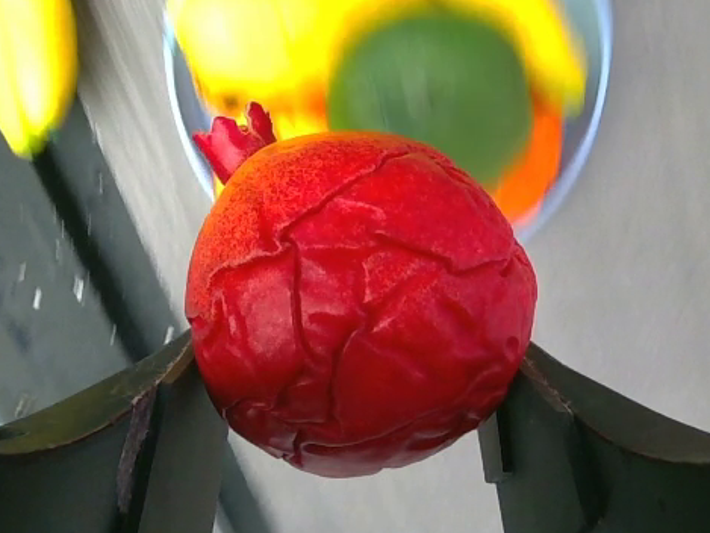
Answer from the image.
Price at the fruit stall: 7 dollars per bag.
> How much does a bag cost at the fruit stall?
A bag costs 7 dollars.
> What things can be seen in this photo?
A red fruit, gripper jaws, a bowl of colourful items, a yellow item
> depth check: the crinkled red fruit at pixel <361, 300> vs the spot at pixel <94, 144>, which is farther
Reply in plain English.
The spot at pixel <94, 144> is deeper.
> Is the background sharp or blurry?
Blurry
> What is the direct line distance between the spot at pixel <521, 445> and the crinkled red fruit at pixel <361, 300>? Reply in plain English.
I get 4.5 cm.
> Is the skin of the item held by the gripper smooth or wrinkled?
The skin is mostly wrinkled.
